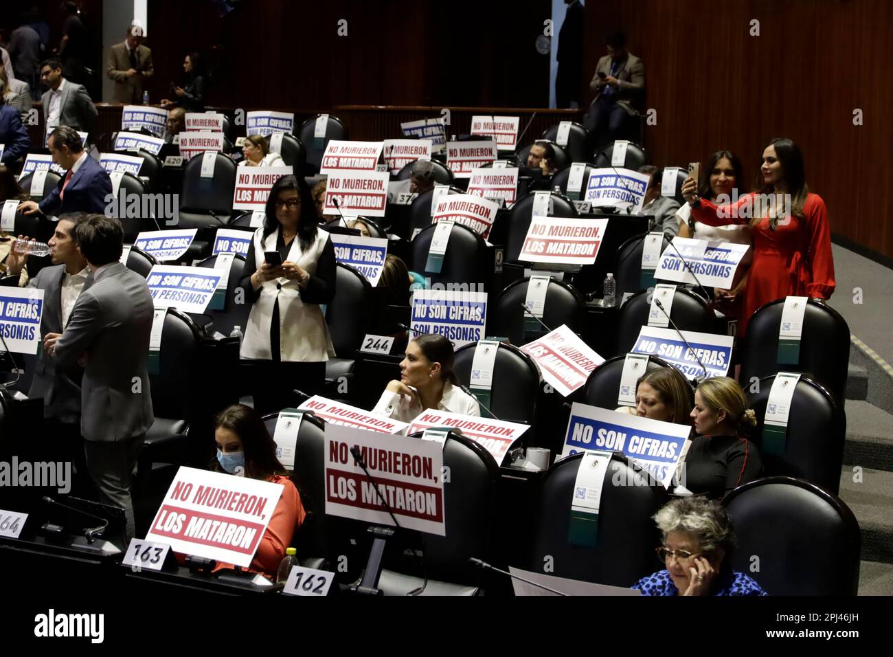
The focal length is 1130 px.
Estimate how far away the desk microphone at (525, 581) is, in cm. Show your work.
Edge pixels: (468, 559), (564, 596)
Actual size across the line of sight ≈ 24.7 cm
Size in the image = √((564 − 468)² + (596 − 559)²) = 103 px
Distance = focal length × actual size ÷ size in the image = 1130 × 24.7 ÷ 103 = 271.0 cm
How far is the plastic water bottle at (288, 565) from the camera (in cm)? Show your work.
Edge pixels: (295, 547), (278, 584)
Actual size across the line of sight ≈ 11.0 cm
Size in the image = √((295 − 278)² + (584 − 547)²) = 41 px
Distance = focal length × actual size ÷ size in the image = 1130 × 11.0 ÷ 41 = 303.2 cm
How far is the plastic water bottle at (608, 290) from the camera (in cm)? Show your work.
Edge pixels: (609, 272), (608, 307)
Actual size across the line of sight ≈ 19.4 cm
Size in the image = √((609 − 608)² + (307 − 272)²) = 35 px
Distance = focal length × actual size ÷ size in the image = 1130 × 19.4 ÷ 35 = 626.3 cm
